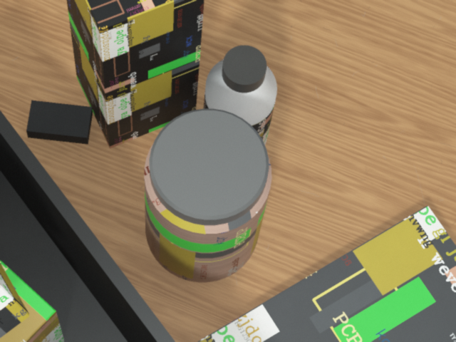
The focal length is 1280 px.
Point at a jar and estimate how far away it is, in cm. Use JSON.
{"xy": [205, 194], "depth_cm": 81.0}
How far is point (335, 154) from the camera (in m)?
0.974
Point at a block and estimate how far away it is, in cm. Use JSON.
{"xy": [59, 122], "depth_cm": 95.7}
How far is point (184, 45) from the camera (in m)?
0.860
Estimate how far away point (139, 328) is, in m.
0.824
